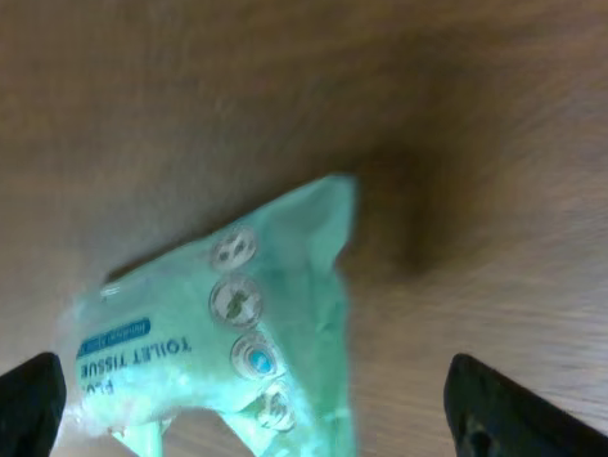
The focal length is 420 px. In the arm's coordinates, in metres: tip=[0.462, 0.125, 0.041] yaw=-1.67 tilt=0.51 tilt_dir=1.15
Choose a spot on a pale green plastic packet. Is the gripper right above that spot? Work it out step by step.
Pale green plastic packet: at (211, 334)
Spot straight below the gripper: (272, 349)
Error right in the picture: about -0.017 m
Error up in the picture: about 0.001 m
Picture right, in the arm's axes = (cos(yaw), sin(yaw)) = (cos(-1.67), sin(-1.67)) = (-0.099, -0.995)
Picture up, in the arm's axes = (-sin(yaw), cos(yaw)) = (0.995, -0.099)
Move = error right * picture right + error up * picture up = -0.017 * (-0.099, -0.995) + 0.001 * (0.995, -0.099) = (0.003, 0.017) m
Target = tip + move = (0.462, 0.125) + (0.003, 0.017) = (0.465, 0.142) m
Distance to move = sqrt(0.003^2 + 0.017^2) = 0.017 m
Lined up (within 0.02 m)? 0.017 < 0.02, so yes
